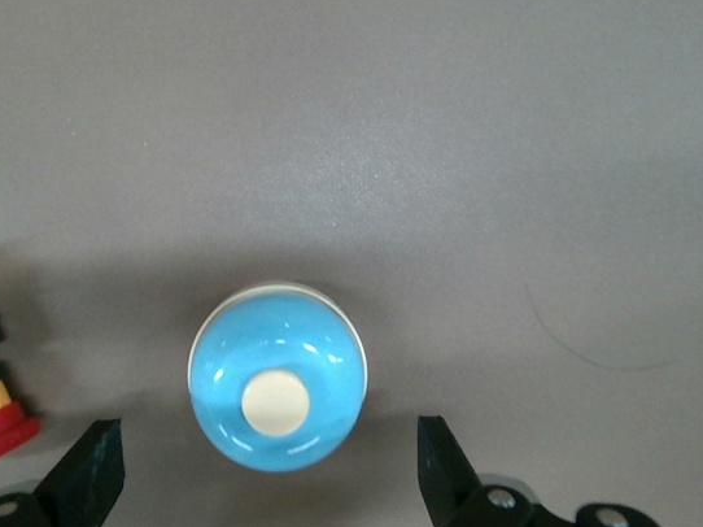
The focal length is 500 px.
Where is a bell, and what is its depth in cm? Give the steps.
Position in the image: (278, 387)
Endpoints: (188, 377), (366, 377)
Size in the image = 366 - 188 = 178 px
True size: about 5.8 cm
Depth = focal length * true size / size in the image = 500 * 5.8 / 178 = 16.3 cm
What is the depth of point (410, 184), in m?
0.188
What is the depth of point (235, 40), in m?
0.185
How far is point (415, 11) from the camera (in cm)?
18.7
